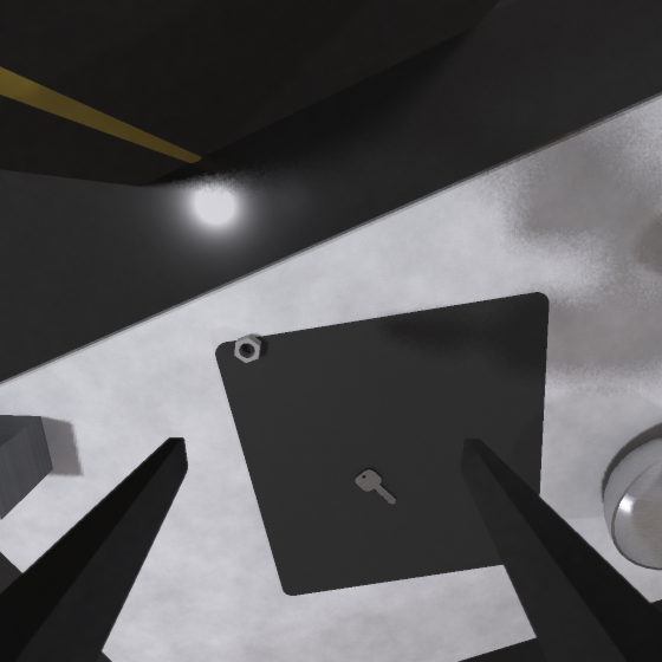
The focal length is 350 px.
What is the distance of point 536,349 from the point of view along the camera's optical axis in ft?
1.01

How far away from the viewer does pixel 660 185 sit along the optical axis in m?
0.27

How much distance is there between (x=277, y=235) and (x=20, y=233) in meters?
0.75

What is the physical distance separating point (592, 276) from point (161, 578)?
0.51 meters

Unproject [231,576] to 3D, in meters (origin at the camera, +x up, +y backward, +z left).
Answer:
(-0.265, -0.383, 0.108)

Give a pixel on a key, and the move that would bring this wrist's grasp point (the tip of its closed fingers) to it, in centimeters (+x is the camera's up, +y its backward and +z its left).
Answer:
[372, 482], offset (-10.5, -22.0, -4.3)

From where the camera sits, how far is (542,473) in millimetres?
353

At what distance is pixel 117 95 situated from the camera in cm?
50.3

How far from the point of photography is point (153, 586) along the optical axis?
383mm

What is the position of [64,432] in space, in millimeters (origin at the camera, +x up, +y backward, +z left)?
(-91, -317, 239)

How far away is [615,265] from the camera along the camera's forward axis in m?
0.29

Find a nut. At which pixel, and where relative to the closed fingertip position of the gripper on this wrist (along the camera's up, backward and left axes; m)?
(245, 355), offset (0.022, -0.169, 0.069)

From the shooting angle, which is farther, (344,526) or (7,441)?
(344,526)

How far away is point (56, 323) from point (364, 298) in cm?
123.2

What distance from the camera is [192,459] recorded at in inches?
13.06

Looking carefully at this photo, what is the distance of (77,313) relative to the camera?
1120 mm

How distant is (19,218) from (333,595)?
4.139 feet

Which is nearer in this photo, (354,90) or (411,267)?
(411,267)

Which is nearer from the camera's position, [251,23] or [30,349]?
[251,23]
